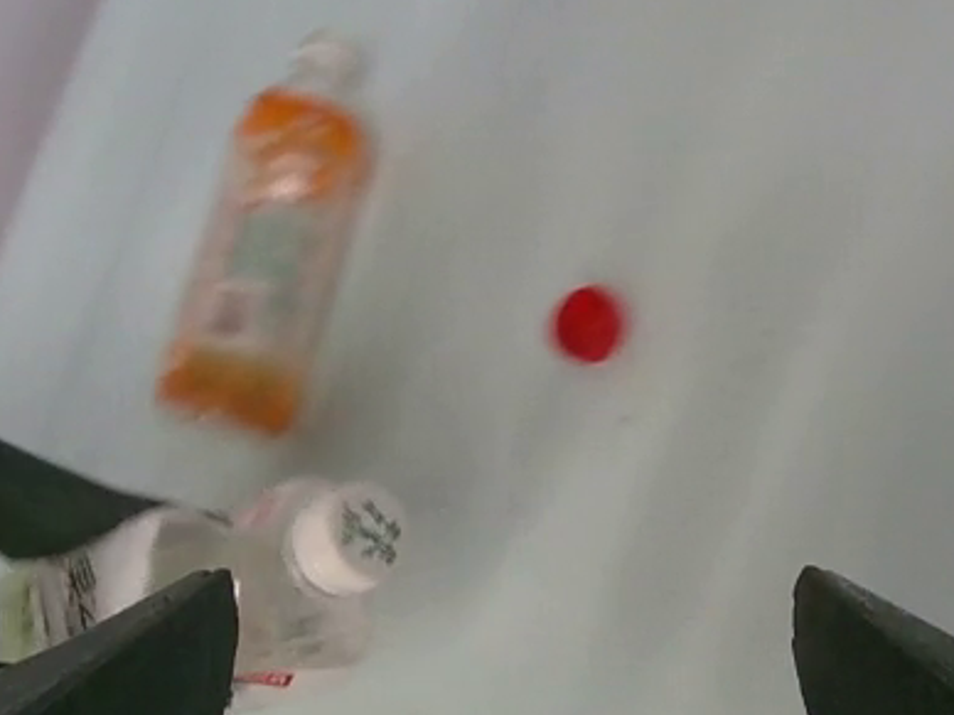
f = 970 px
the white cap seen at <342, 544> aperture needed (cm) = 4
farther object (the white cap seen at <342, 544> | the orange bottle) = orange bottle
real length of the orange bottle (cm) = 21
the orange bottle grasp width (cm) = 7
